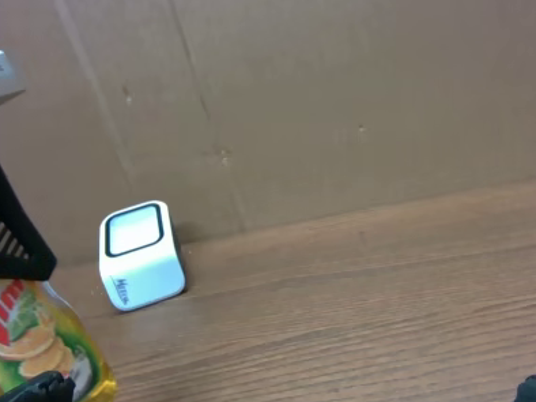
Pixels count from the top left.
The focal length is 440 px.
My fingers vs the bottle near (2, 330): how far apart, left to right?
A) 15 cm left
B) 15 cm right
A

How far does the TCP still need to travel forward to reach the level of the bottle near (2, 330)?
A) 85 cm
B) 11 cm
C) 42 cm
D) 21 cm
B

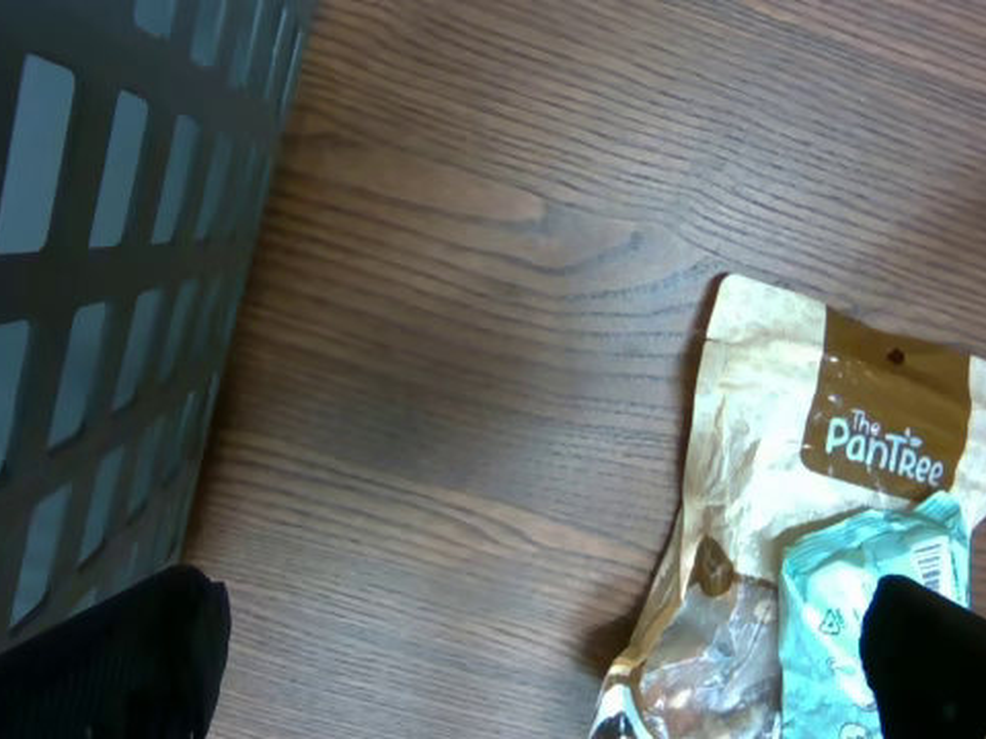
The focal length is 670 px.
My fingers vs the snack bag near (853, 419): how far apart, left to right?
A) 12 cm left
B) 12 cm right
B

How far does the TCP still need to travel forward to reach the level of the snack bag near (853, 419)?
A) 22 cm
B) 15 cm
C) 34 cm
B

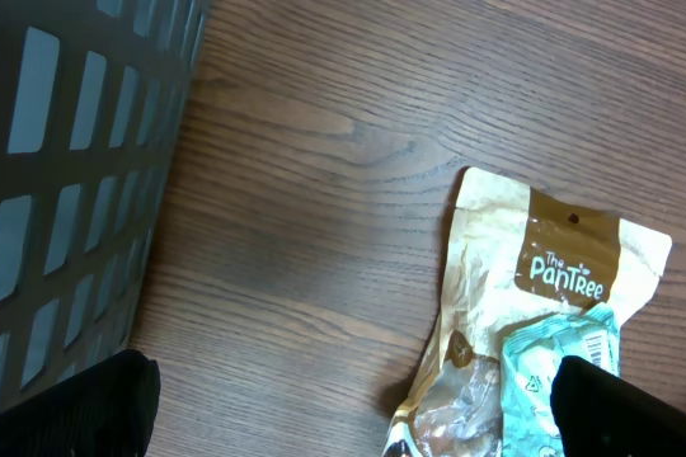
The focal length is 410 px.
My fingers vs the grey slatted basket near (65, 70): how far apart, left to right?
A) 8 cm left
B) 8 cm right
A

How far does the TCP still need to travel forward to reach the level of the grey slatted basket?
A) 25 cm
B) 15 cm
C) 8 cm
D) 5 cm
D

